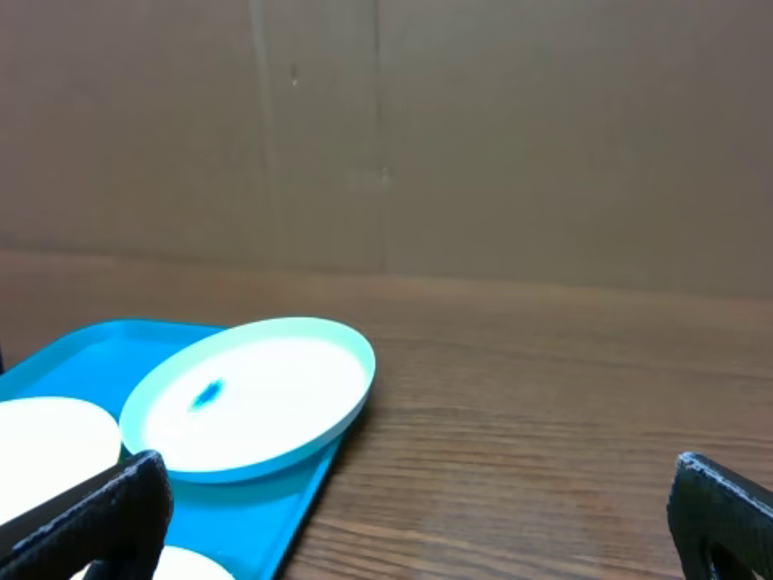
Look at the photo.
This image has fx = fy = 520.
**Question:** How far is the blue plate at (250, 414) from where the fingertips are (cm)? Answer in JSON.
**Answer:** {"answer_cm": 33.0}

